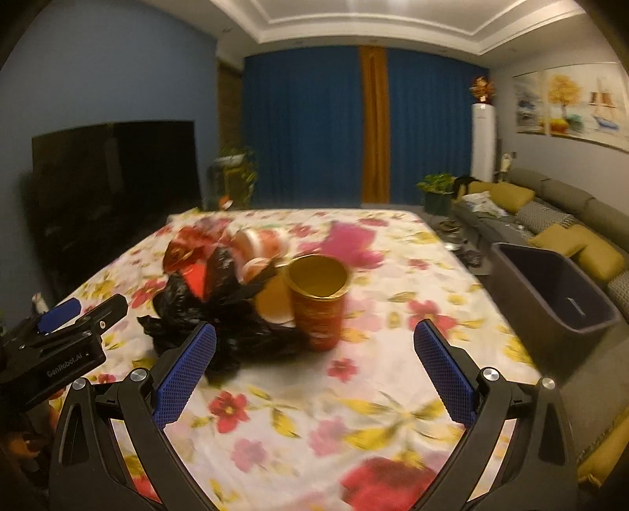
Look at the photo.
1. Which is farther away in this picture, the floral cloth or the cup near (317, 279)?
the cup
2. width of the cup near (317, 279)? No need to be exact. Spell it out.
five centimetres
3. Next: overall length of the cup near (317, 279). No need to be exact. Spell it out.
eight centimetres
